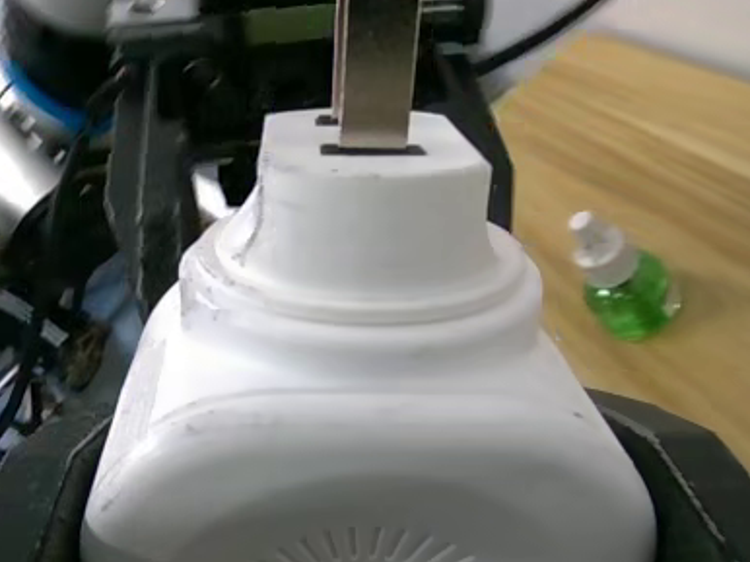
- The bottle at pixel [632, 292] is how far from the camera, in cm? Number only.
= 39.6
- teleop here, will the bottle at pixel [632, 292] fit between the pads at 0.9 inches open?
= no
